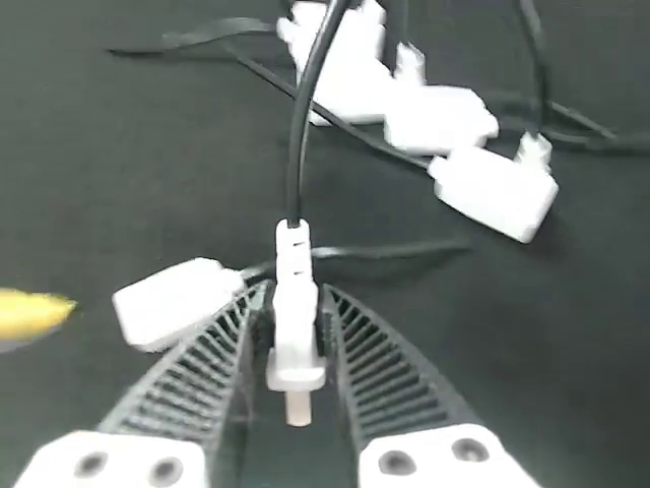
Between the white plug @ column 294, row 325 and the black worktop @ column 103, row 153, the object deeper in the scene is the black worktop.
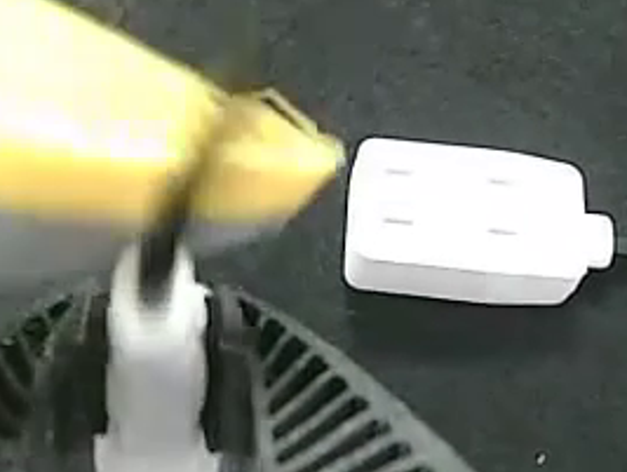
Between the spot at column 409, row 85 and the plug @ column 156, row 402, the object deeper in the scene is the spot at column 409, row 85.
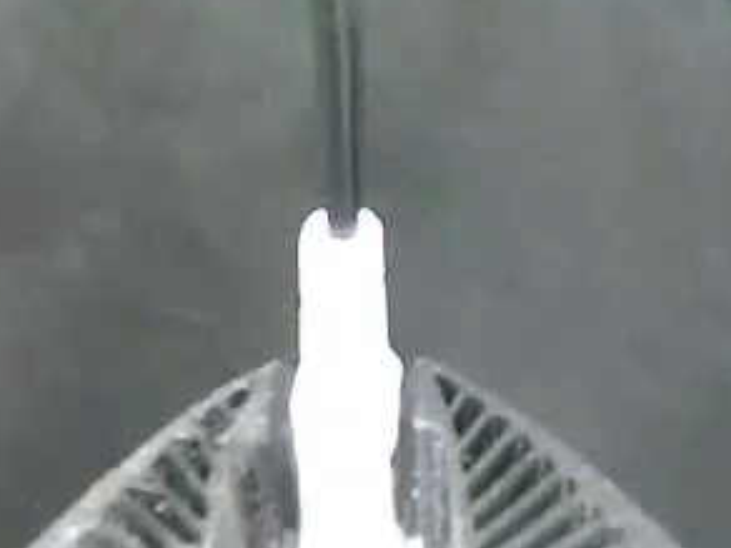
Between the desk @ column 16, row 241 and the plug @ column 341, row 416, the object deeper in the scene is the desk.
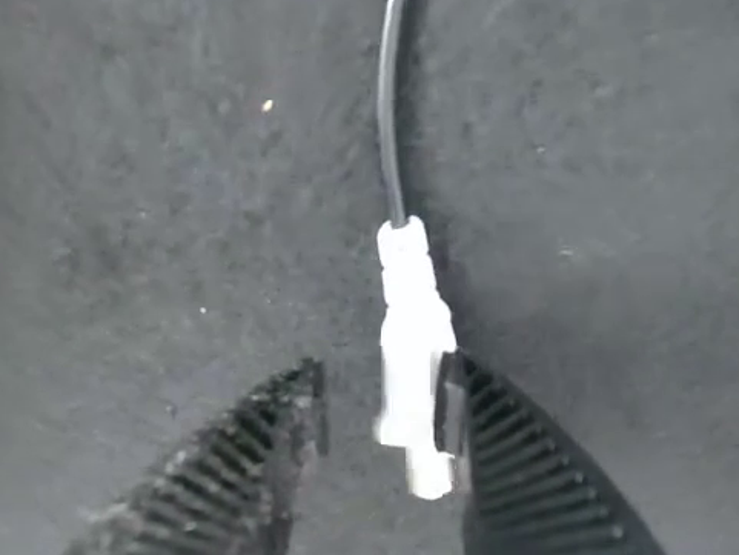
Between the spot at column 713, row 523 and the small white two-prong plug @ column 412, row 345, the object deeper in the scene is the spot at column 713, row 523.
